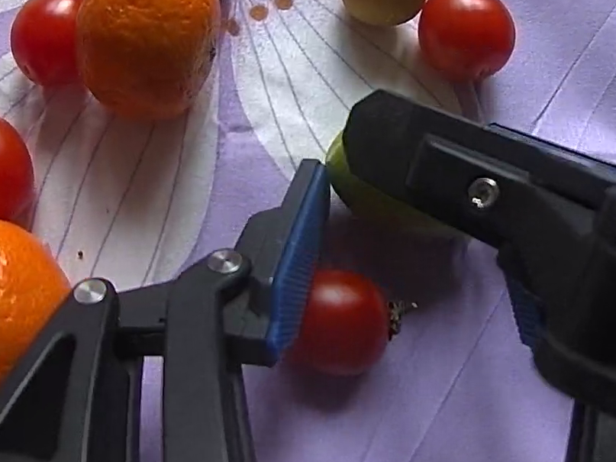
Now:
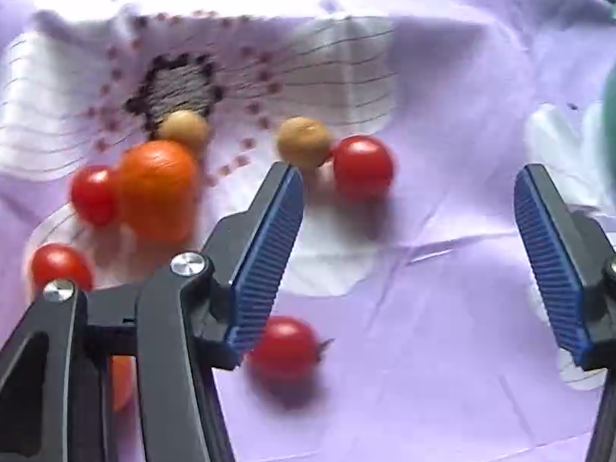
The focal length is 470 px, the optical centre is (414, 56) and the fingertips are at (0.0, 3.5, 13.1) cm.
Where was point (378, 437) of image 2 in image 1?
[454, 446]
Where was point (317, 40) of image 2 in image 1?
out of view
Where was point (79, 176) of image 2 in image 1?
[33, 6]
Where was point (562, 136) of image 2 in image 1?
out of view
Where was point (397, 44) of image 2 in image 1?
out of view
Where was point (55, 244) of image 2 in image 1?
out of view
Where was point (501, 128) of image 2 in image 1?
out of view
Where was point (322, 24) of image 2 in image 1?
out of view
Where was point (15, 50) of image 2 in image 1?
out of view
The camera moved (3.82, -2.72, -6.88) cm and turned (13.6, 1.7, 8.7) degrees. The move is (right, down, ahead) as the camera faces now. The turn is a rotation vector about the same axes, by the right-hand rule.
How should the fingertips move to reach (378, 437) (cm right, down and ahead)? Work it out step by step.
In image 1: (454, 446)
Lens distortion: significant, but it mostly cancels in the depth
Without the rotation = (454, 446) rotated by (-13.6, -1.7, -8.7) degrees = (534, 669)
Shift in y = 669 - 437 = 232 px
Pixels from centre = 669 - 56 = 613 px
Depth = (focal length * move down - pixels from centre * move ahead) / shift = (470 * (-2.72) - 613 * (-6.88)) / 232 = (-1278.4 - (-4217.44)) / 232 = 2939.04 / 232 = 12.7 cm
Right of the camera ~ -1.3 cm
Down from the camera ~ 13.7 cm
Offset = (right, down, depth) - fingertips = (-1.3, 13.7, 12.7) - (0.0, 3.5, 13.1) = (-1.3, 10.2, -0.4) cm
If I closed now, would that point be between the fingertips? no
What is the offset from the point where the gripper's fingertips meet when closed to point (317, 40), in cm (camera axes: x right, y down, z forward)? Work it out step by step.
In image 1: out of view, so can't triangulate
Depth by eye ~ 24.8 cm
Right of the camera = (x - centre x) * depth / focal length = (317 - 414) * 24.8 / 470 = -5.1 cm
Down from the camera = (y - centre y) * depth / focal length = (40 - 56) * 24.8 / 470 = -0.8 cm
Offset = (right, down, depth) - fingertips = (-5.1, -0.8, 24.8) - (0.0, 3.5, 13.1) = (-5.1, -4.3, 11.7) cm
If I closed now, would that point be between the fingertips? no
